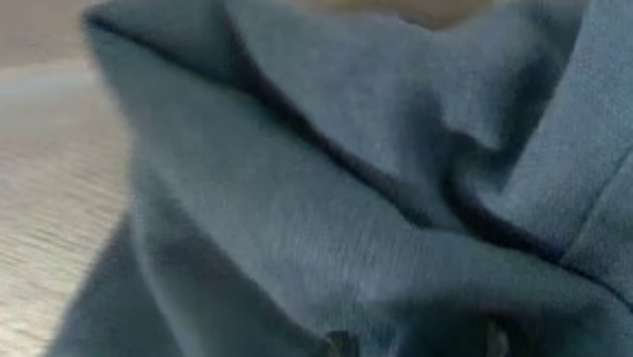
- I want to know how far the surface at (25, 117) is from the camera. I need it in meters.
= 0.178
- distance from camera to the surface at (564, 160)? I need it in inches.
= 3.3
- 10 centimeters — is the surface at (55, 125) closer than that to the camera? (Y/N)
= N
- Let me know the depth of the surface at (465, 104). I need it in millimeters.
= 93
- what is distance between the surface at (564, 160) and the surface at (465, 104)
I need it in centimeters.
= 1.6
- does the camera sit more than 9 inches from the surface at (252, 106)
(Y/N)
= N
